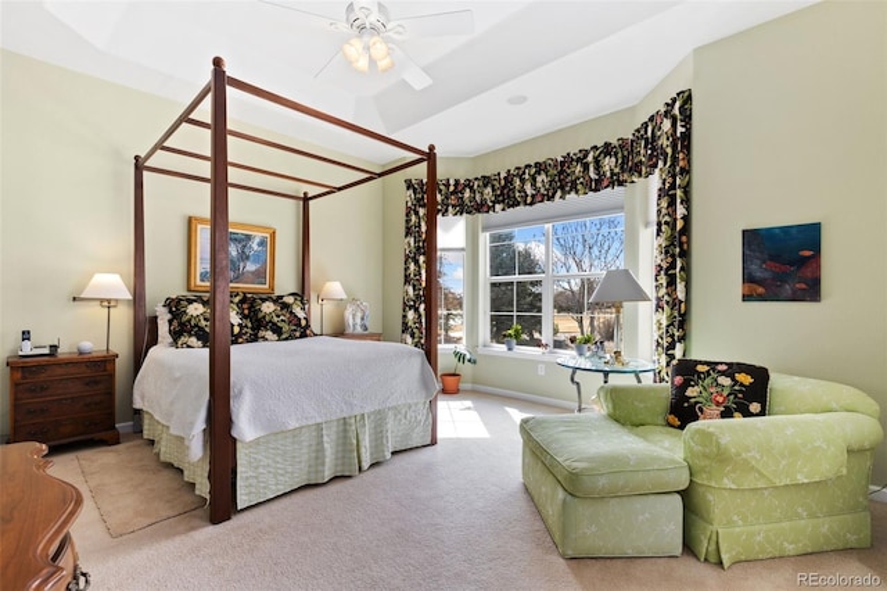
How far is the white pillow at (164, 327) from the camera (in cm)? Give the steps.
Edge pixels: (162, 303), (164, 346)
True size ≈ 35.8 cm
Size in pixels = √((164 − 162)² + (346 − 303)²) = 43 px
Focal length ≈ 430 px
Depth = focal length × true size ÷ size in pixels = 430 × 35.8 ÷ 43 = 358.0 cm
